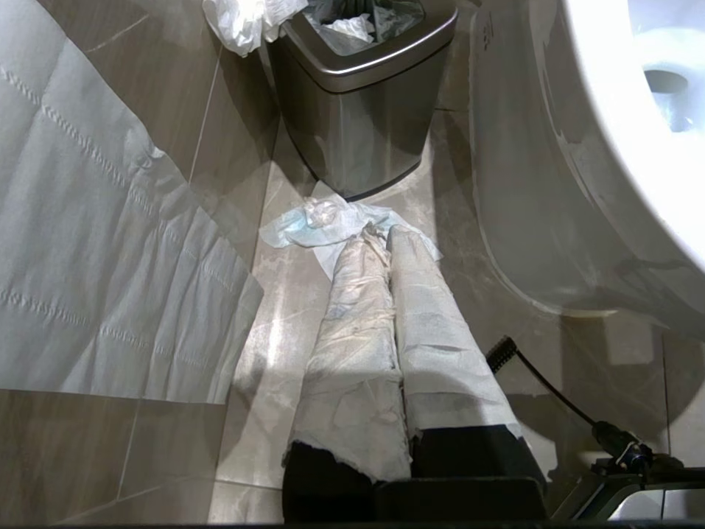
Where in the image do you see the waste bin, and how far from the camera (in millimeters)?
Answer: 359,110, 529mm
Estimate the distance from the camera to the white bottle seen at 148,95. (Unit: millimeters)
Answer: can't see any white bottle
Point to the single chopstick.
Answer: no single chopstick visible
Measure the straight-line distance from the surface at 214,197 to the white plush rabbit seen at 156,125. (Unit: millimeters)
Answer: no white plush rabbit in this image
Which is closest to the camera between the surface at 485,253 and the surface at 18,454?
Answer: the surface at 18,454
